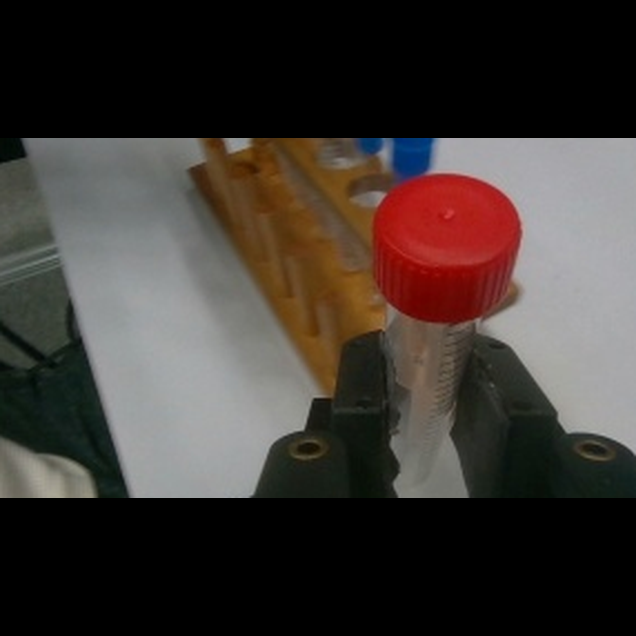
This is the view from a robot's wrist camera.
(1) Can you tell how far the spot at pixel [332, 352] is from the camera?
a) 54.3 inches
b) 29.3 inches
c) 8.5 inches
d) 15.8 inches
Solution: c) 8.5 inches
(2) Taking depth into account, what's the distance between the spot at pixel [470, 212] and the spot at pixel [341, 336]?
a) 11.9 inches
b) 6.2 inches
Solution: b) 6.2 inches
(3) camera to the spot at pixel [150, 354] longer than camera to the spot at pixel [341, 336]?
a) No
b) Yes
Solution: b) Yes
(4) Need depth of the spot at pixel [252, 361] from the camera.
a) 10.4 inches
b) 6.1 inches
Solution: a) 10.4 inches
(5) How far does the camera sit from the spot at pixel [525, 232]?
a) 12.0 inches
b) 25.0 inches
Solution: a) 12.0 inches
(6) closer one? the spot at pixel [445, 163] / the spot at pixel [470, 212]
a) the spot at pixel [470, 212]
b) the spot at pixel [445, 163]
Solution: a) the spot at pixel [470, 212]
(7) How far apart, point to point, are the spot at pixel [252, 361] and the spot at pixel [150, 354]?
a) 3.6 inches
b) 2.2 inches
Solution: b) 2.2 inches
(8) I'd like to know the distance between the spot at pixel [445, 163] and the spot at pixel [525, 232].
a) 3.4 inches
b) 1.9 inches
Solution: a) 3.4 inches
